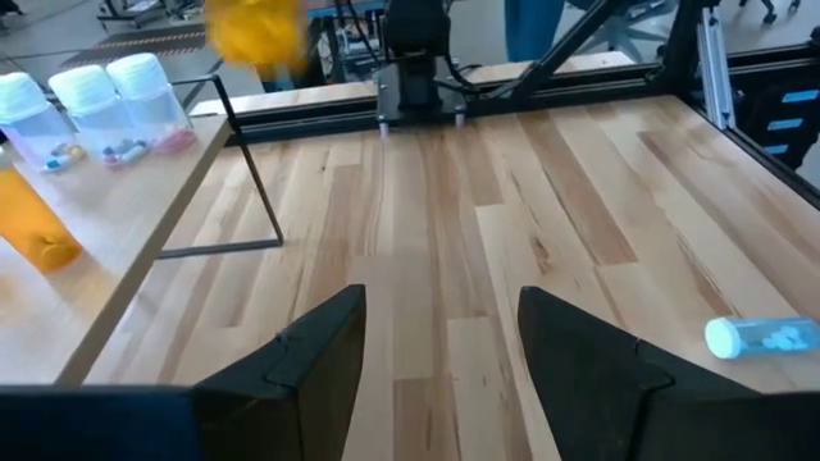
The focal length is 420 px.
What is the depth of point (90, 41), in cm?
380.8
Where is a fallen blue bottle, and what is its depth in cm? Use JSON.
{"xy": [768, 336], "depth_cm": 28.2}
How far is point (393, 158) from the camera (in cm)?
53.2
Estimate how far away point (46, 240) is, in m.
0.211
